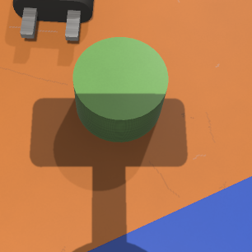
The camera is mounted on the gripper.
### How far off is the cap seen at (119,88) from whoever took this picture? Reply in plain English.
From where the picture was taken, the cap seen at (119,88) is about 0.186 m away.

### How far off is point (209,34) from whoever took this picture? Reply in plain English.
From where the picture was taken, point (209,34) is about 0.230 m away.

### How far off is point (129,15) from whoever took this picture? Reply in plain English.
From where the picture was taken, point (129,15) is about 0.233 m away.

